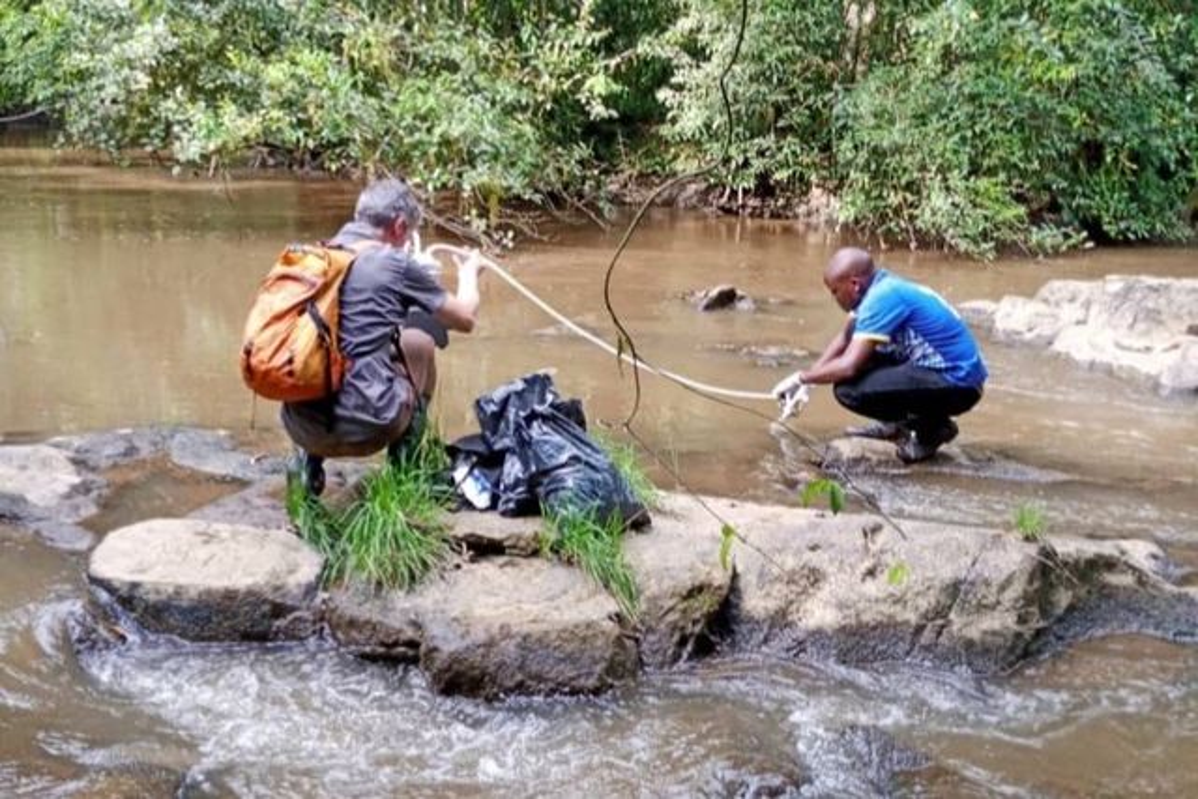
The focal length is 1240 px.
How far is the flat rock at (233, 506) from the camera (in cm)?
448.0
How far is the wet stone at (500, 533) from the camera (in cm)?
394.5
